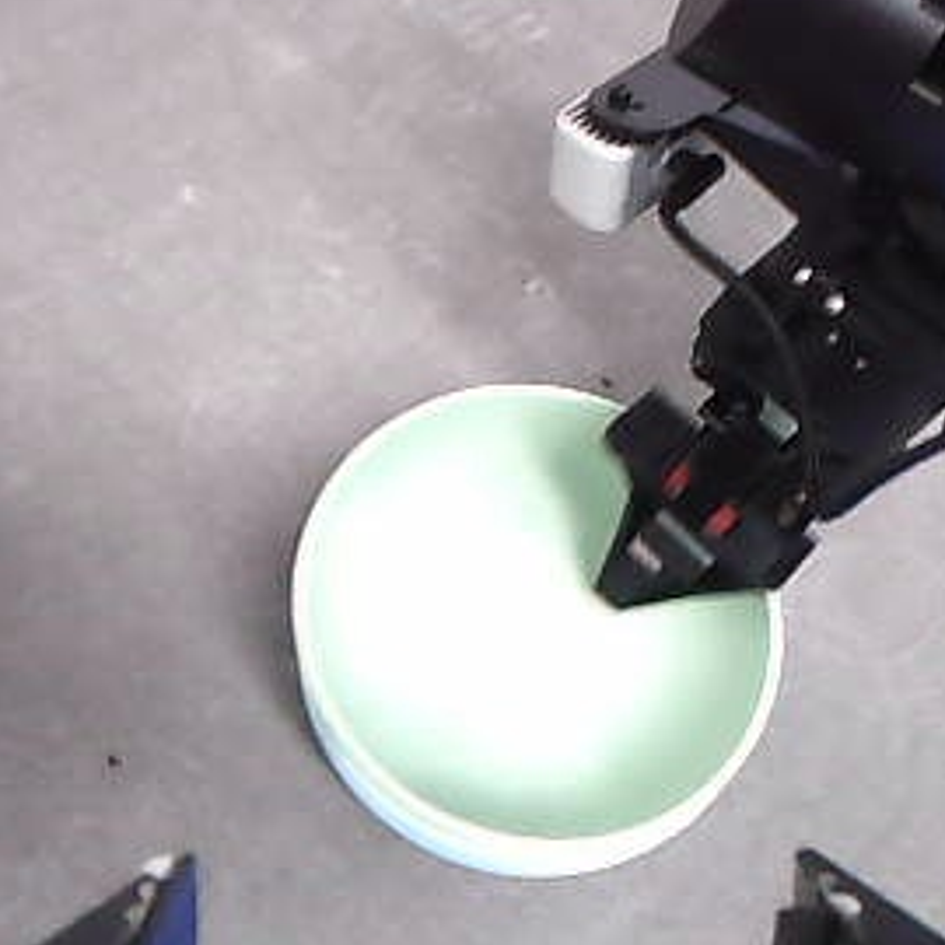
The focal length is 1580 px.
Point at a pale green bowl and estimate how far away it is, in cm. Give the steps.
Position in the image: (540, 729)
Edge pixels: (359, 450), (678, 831)
Size in pixels = √((678 - 359)² + (831 - 450)²) = 497 px
Actual size ≈ 14.3 cm
Distance = focal length · actual size / size in pixels = 1580 · 14.3 / 497 = 45.5 cm
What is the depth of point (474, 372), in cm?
56.8
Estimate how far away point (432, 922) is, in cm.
48.2
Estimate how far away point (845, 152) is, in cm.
33.9
